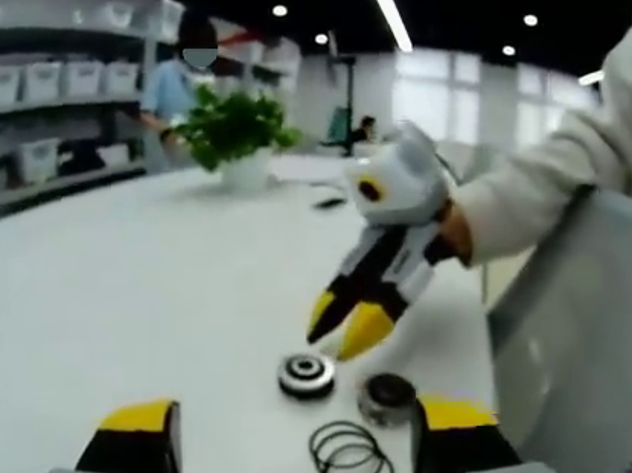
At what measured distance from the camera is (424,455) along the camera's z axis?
0.075 metres

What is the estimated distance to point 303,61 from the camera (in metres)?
4.518

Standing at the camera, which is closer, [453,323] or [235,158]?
[453,323]

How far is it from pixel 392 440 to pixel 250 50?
406.1cm

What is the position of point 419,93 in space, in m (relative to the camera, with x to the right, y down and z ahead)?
(1.553, -2.108, 4.284)

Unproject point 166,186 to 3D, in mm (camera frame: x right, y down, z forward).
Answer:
(-500, -175, 1003)

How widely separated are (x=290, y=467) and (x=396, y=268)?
0.545ft

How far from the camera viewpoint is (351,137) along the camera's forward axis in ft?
6.992

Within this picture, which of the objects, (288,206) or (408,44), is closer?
(288,206)

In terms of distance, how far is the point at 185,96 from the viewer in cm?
148.2

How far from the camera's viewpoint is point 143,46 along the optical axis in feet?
6.721

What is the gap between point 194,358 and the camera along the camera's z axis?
0.821 feet

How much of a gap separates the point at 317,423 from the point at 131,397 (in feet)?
0.466

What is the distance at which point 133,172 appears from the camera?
8.117 ft

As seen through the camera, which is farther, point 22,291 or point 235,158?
point 235,158

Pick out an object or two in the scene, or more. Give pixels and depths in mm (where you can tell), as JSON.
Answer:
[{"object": "rings", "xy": [351, 457]}, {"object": "potted plant", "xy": [229, 130], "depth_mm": 807}]

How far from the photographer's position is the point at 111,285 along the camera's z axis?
35.6 cm

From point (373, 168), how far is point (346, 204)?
21.36 inches
